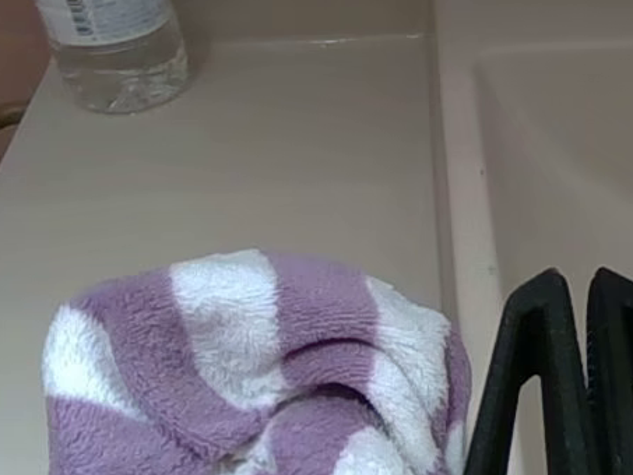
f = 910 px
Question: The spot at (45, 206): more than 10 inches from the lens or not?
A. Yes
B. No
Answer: A

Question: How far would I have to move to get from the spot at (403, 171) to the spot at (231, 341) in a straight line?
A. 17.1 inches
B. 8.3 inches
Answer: B

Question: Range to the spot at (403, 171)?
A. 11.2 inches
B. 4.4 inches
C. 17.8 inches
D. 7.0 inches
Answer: C

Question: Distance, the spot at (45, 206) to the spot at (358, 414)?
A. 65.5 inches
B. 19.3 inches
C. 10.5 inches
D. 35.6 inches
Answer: C

